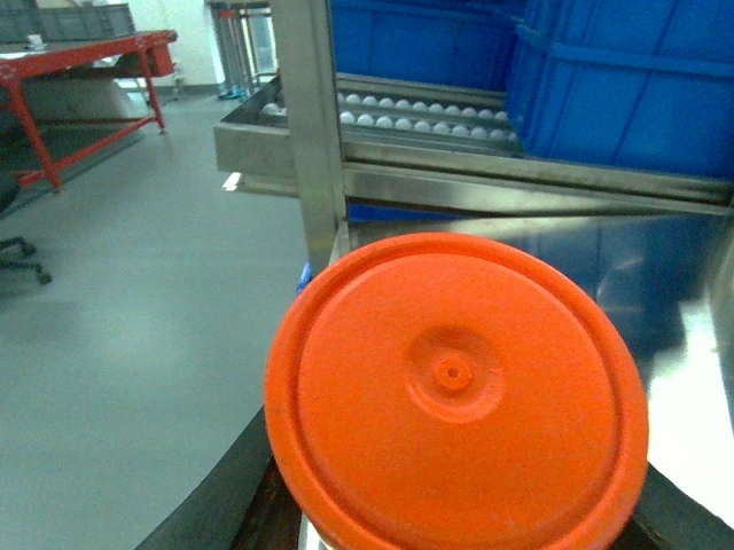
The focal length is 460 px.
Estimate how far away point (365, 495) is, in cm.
6.2
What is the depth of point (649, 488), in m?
0.07
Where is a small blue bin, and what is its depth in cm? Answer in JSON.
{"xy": [475, 42], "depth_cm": 104.4}
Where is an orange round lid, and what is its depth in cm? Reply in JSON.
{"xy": [454, 395], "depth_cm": 6.5}
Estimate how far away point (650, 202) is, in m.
0.67
